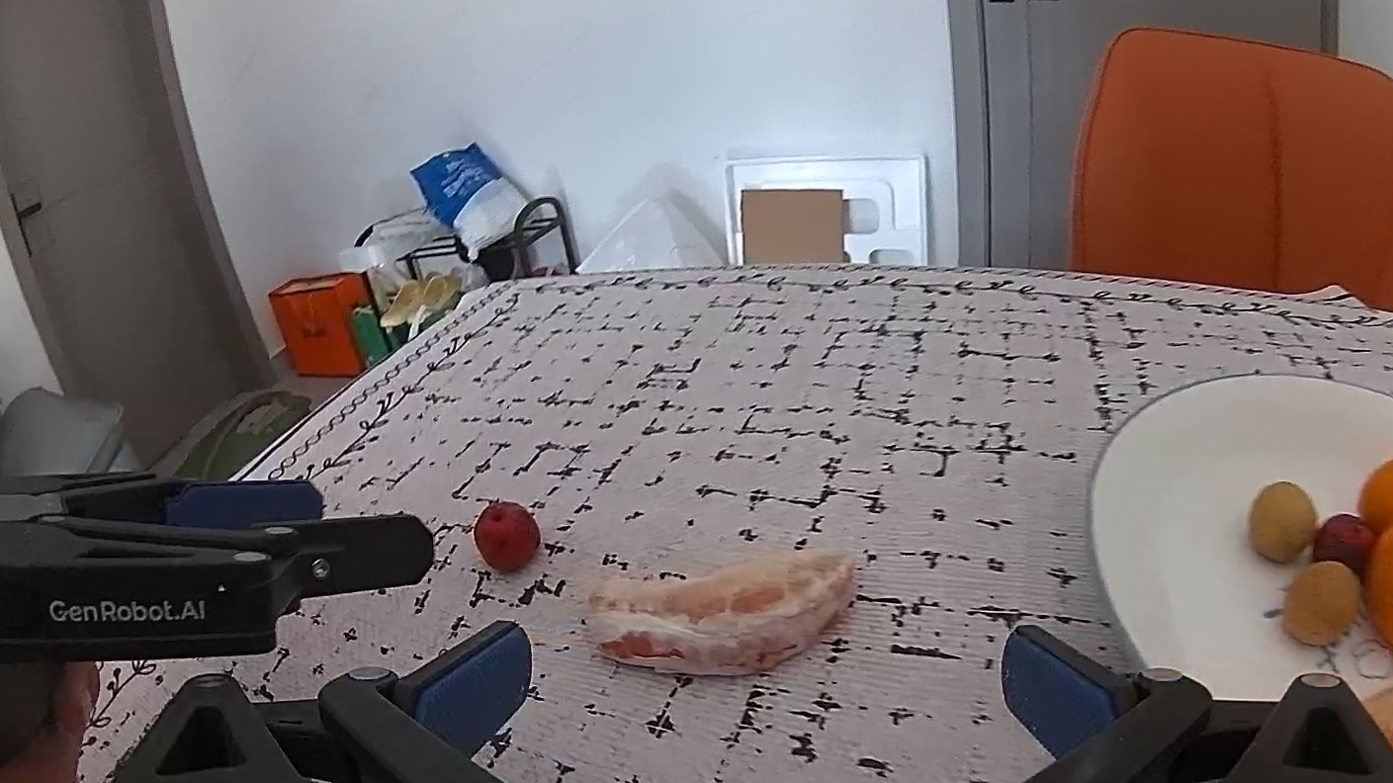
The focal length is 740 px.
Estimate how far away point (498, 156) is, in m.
1.810
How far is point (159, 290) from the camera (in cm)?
186.6
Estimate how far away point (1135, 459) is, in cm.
21.7
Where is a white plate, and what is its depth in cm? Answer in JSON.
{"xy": [1194, 604], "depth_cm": 19.6}
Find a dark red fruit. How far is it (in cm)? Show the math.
Pixel: (507, 533)
Edge pixels: (482, 511), (530, 559)
Apparent size = √((530 − 482)² + (559 − 511)²) = 68 px
True size ≈ 2.4 cm
Depth = focal length × true size / apparent size = 740 × 2.4 / 68 = 26.1 cm
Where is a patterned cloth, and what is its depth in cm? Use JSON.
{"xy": [678, 421], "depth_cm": 33.0}
